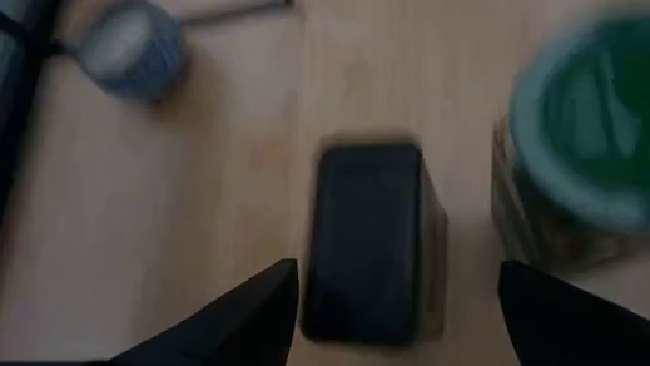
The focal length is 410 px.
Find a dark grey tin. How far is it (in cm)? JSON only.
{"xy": [367, 241], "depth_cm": 9.9}
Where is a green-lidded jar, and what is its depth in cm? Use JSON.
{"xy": [623, 117], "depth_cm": 7.1}
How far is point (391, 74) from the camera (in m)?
0.21
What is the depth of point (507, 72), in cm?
19.0
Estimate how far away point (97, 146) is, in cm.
25.9
